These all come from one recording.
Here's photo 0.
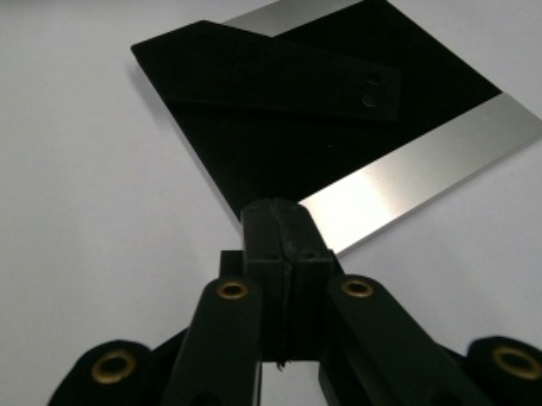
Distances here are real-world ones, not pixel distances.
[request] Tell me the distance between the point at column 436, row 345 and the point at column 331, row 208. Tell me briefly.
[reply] About 11.5 centimeters, straight-line.
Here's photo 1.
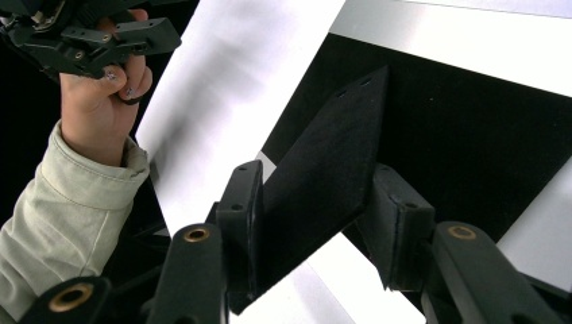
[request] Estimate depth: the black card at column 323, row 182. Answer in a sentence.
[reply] It's about 9.2 centimeters away.
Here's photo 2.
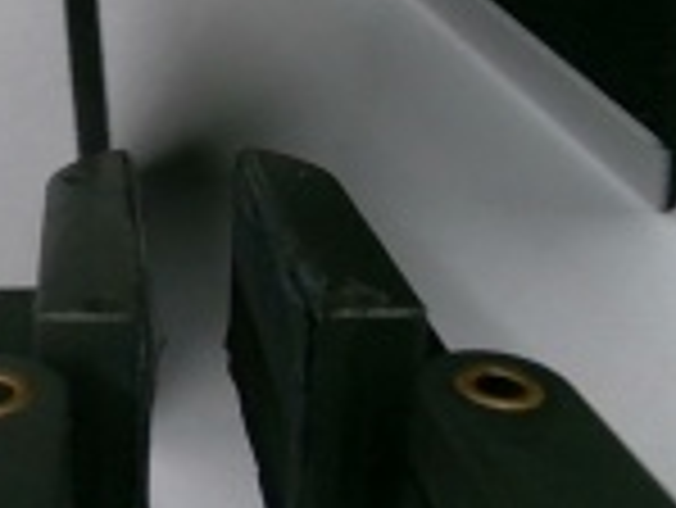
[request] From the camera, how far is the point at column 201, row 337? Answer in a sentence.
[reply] The point at column 201, row 337 sits about 16.7 centimeters away.
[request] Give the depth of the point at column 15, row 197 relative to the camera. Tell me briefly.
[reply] Approximately 17.9 centimeters.
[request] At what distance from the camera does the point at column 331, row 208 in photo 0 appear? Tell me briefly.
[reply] Roughly 17.1 centimeters from the viewpoint.
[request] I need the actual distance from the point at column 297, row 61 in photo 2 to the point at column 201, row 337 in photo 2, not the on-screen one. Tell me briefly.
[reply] About 5.7 centimeters apart.
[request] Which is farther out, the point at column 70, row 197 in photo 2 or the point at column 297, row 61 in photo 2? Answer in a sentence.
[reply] The point at column 297, row 61 in photo 2 is more distant.
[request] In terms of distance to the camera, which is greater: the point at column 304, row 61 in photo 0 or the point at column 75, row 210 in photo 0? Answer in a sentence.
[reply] The point at column 304, row 61 in photo 0 is the more distant one.
